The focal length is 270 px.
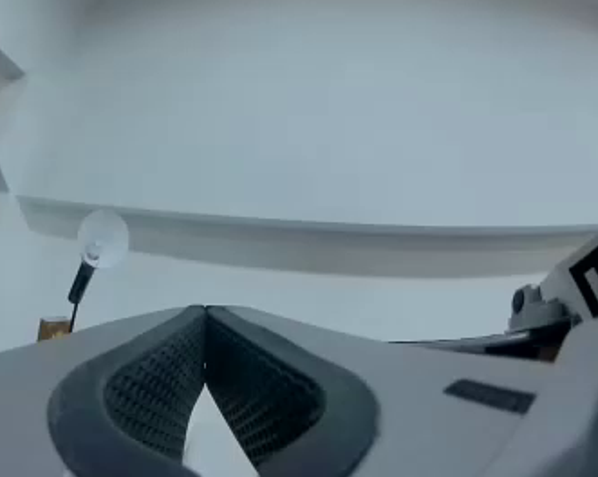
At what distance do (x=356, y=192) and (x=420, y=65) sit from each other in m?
0.66

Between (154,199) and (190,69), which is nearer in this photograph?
(154,199)

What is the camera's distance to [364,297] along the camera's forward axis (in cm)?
103.3

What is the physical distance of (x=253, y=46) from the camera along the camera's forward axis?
3.355 feet

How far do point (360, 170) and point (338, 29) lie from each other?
71.0 centimetres

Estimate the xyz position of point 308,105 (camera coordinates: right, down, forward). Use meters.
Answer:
(0.056, -0.492, 0.973)

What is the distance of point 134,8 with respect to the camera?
1.07 metres

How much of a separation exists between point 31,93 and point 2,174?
0.47m

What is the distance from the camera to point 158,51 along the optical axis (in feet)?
3.29

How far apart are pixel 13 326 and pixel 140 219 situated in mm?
873

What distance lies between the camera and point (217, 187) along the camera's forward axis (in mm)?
896

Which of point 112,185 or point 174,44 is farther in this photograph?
point 174,44

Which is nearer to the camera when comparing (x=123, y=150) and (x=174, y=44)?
(x=123, y=150)

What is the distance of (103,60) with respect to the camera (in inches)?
38.64

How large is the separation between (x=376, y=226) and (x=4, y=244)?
159.1cm

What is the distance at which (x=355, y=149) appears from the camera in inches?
37.48

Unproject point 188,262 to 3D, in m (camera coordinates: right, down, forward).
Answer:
(-0.413, 0.107, 1.007)

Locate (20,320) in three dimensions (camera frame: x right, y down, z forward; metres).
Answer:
(-1.242, 0.492, 0.872)

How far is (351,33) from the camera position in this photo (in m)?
1.06

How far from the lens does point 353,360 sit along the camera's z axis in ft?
0.26

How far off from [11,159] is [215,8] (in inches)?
52.94
